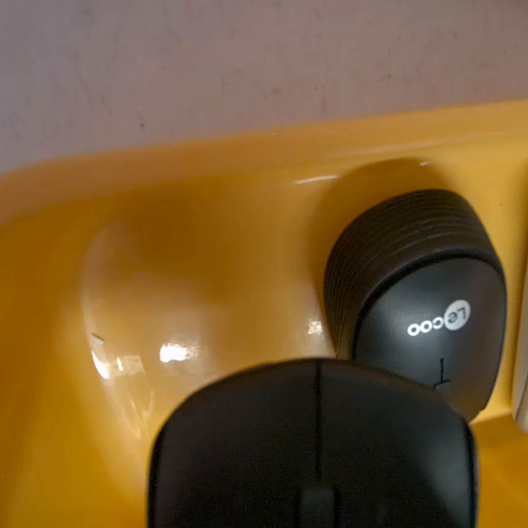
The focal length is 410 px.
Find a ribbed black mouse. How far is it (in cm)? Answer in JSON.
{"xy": [416, 286], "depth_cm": 12.0}
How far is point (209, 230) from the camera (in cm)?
12.9
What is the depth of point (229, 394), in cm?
6.7
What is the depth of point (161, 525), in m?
0.068
